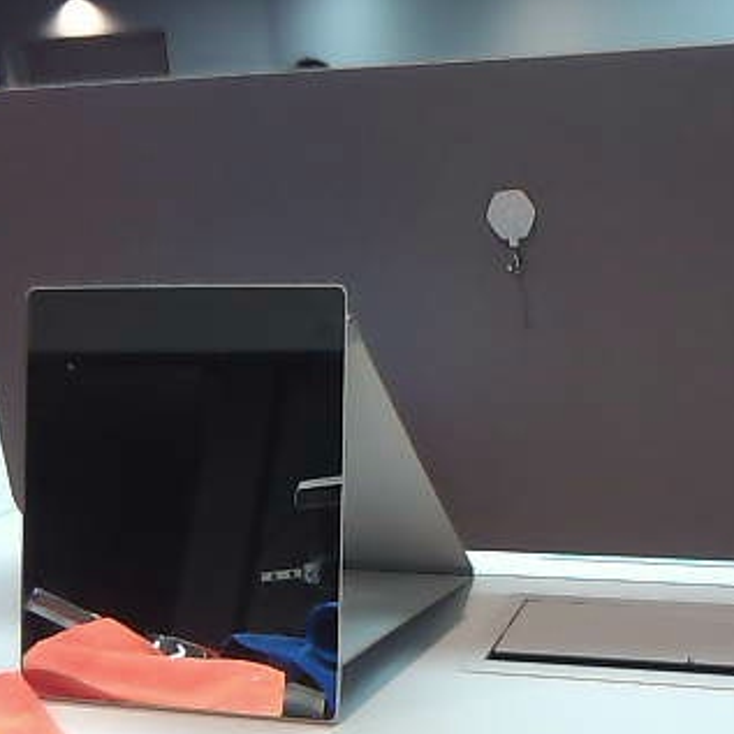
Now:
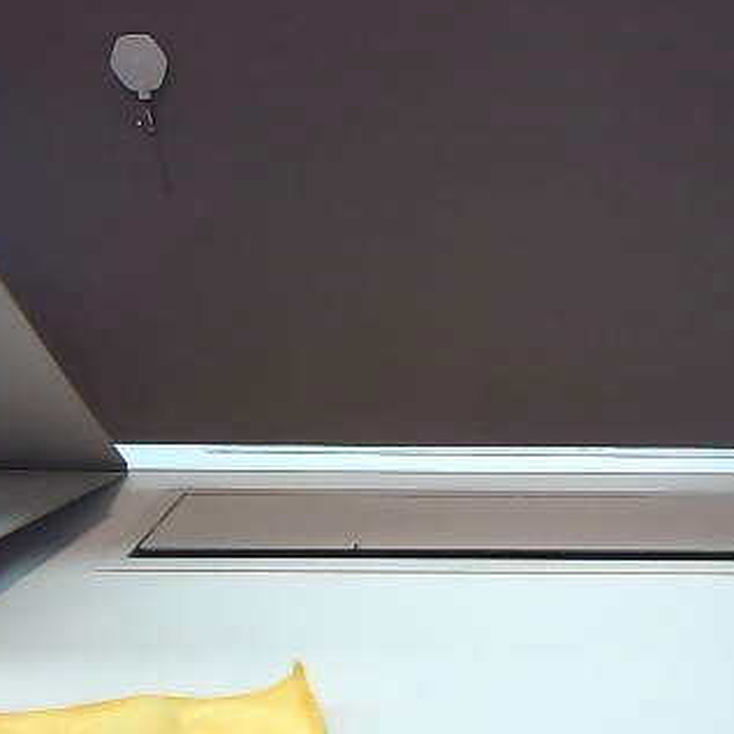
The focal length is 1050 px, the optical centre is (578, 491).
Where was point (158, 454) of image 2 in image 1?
[499, 561]
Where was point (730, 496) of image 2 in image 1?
out of view
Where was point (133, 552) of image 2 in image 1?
[489, 654]
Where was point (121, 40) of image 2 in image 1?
[498, 196]
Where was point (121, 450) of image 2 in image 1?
[470, 556]
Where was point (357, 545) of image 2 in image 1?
[692, 659]
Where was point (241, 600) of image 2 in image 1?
[591, 709]
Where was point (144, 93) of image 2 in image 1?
[514, 241]
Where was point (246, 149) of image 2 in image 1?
[599, 286]
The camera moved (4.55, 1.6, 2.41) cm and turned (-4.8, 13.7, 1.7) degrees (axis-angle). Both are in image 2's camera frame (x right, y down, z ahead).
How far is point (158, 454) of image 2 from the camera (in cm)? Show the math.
In image 1: (499, 561)
Lens distortion: small
Corrected for the turn = (499, 561) rotated by (4.8, -13.7, -1.7) degrees = (238, 480)
Shift in x = 238 - 158 = 80 px
Pixels from centre = 238 - 578 = -340 px
Depth = (focal length × move right - pixels from centre × move ahead) / shift = (1050 × 4.55 - (-340) × 2.41) / 80 = (4777.5 - (-819.4)) / 80 = 5596.9 / 80 = 70.0 cm
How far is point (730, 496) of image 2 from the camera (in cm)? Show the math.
In image 1: out of view, so can't triangulate
Estimated depth ≈ 67.5 cm
